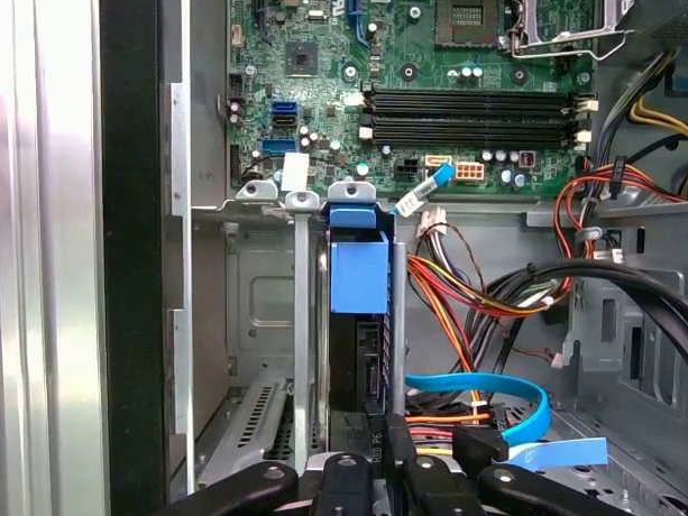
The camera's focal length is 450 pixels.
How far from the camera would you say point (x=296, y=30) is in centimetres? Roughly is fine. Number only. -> 30
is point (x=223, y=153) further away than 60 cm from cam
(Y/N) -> N
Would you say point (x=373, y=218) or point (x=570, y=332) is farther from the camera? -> point (x=570, y=332)
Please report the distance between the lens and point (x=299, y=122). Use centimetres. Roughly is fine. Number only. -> 30
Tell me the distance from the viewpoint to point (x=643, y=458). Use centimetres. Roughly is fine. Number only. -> 24
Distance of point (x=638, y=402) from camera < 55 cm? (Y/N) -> Y
